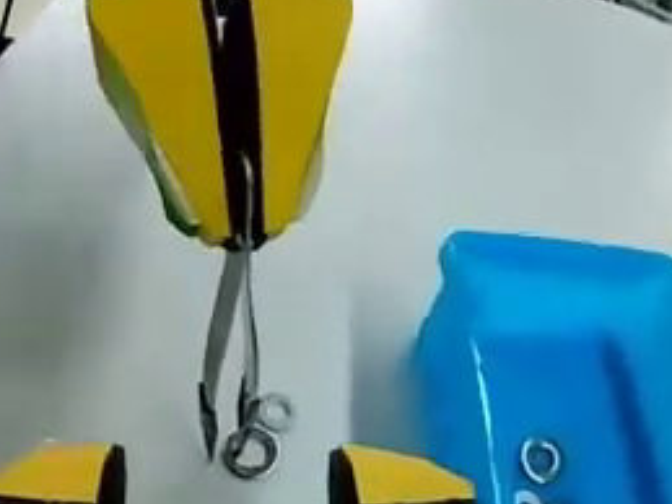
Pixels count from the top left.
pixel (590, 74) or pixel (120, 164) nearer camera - pixel (120, 164)
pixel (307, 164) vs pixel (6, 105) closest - pixel (307, 164)
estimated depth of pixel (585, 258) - 204 mm
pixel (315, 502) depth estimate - 169 mm
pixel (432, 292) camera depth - 244 mm
